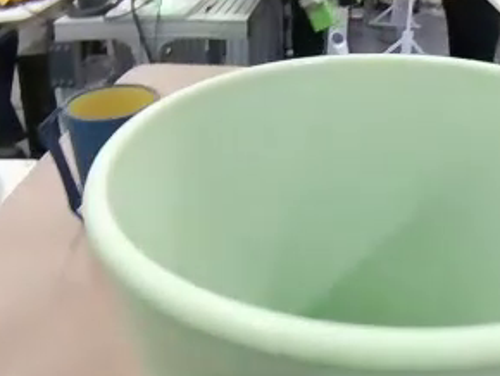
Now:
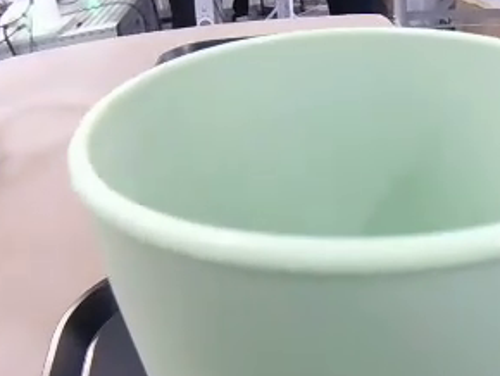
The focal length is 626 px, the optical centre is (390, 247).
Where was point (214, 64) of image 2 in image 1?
moved
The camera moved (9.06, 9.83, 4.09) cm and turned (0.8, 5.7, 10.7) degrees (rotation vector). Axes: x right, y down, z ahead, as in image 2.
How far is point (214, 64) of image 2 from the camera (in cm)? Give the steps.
Match in image 1: it moved, so can't triangulate
Depth by eye ~ 10.3 cm
